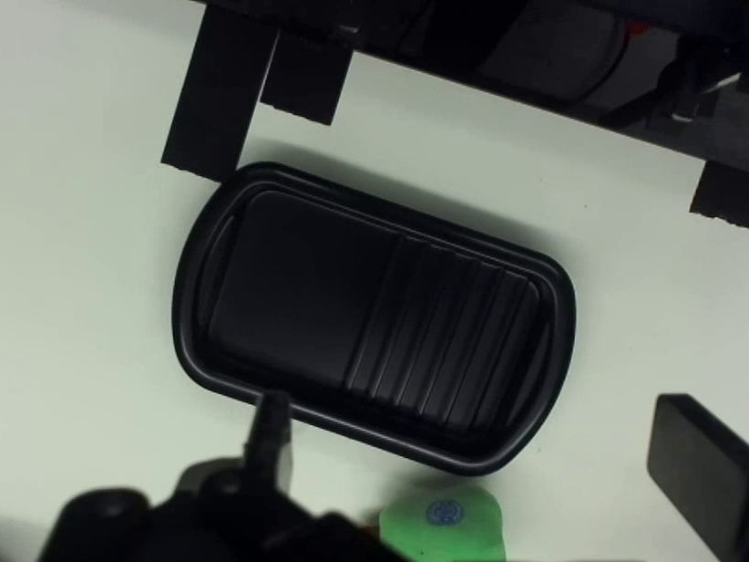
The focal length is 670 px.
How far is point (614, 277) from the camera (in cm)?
45.3
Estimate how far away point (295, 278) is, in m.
0.46
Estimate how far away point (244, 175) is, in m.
0.43
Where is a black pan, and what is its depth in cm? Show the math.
Location: (291, 300)
Edge pixels: (180, 255), (562, 386)
Size in the image = √((562 − 180)² + (386 − 255)²) = 404 px
Physical size ≈ 26.4 cm
Distance from the camera = focal length × physical size / size in the image = 670 × 26.4 / 404 = 43.8 cm
